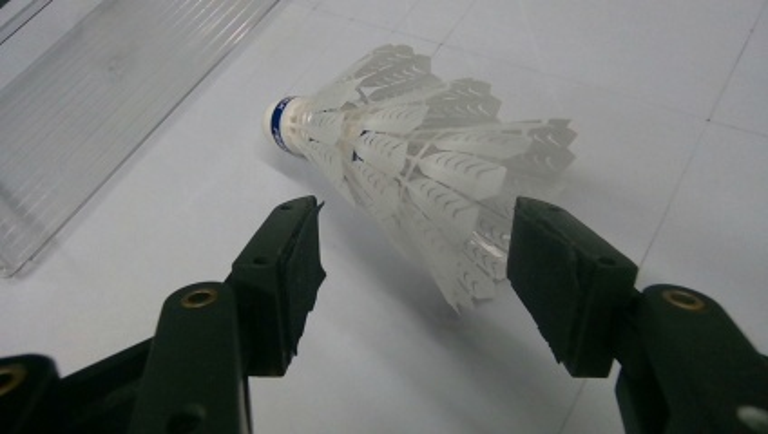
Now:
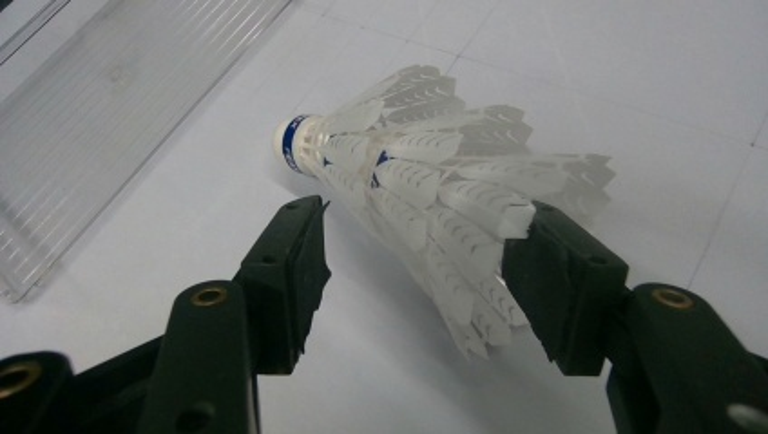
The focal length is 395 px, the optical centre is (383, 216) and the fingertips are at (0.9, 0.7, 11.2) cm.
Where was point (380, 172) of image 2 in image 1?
[358, 146]
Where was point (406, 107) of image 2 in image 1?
[387, 86]
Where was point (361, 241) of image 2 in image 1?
[345, 215]
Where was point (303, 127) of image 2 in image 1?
[289, 108]
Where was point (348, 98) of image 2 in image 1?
[329, 79]
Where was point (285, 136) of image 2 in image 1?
[273, 117]
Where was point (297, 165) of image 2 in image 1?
[286, 144]
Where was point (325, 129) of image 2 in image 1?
[308, 109]
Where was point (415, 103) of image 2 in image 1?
[395, 82]
